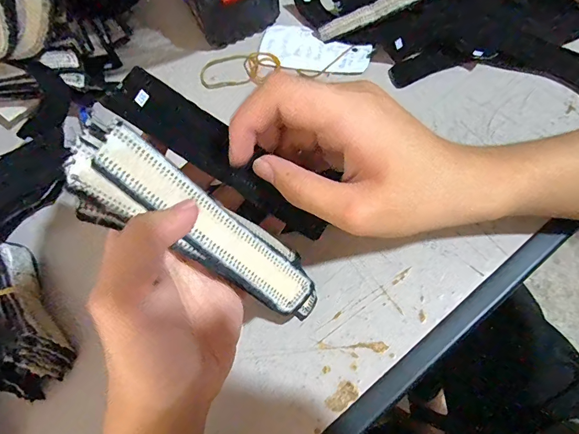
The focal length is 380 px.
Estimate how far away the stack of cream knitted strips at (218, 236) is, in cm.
21.1
